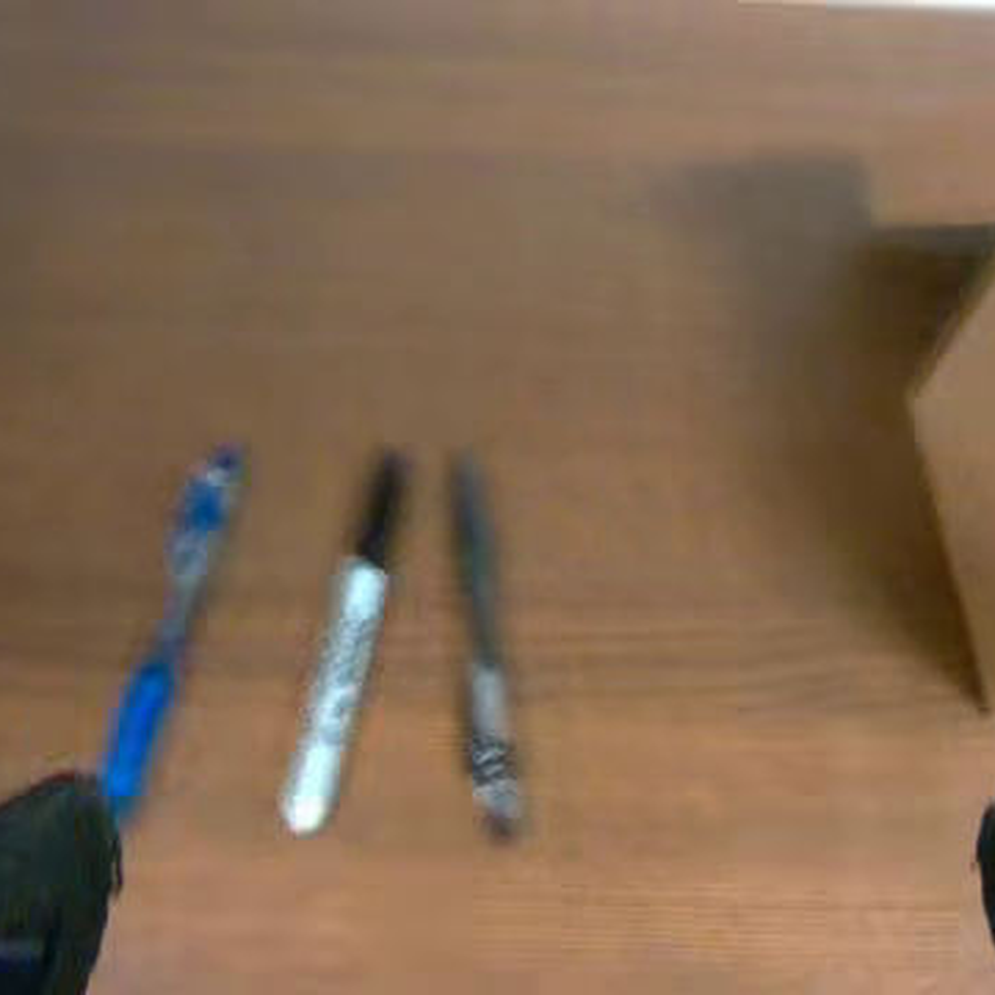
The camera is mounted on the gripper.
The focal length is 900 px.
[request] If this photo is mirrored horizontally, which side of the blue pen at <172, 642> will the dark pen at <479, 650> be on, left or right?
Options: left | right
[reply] left
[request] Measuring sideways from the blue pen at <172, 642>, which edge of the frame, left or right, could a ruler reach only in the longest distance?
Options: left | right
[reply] right
